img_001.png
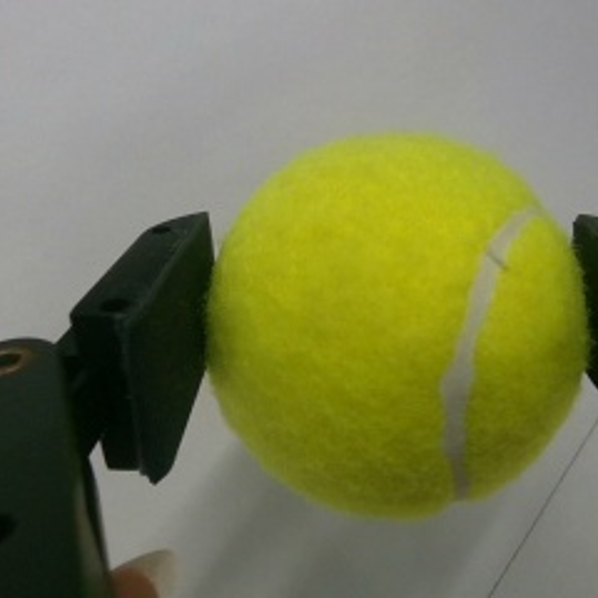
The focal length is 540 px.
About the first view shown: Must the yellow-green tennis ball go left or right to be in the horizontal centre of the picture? left
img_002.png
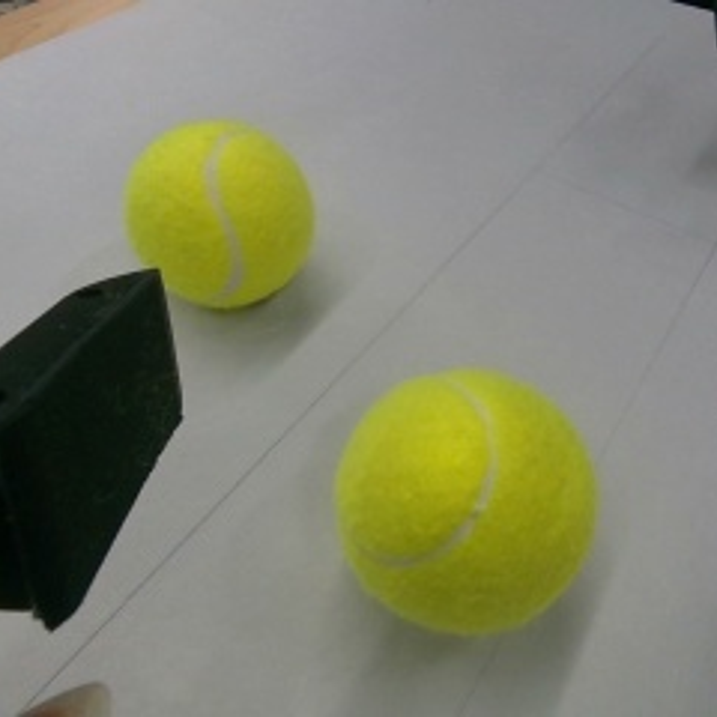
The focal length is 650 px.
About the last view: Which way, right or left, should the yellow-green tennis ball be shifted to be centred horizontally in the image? right
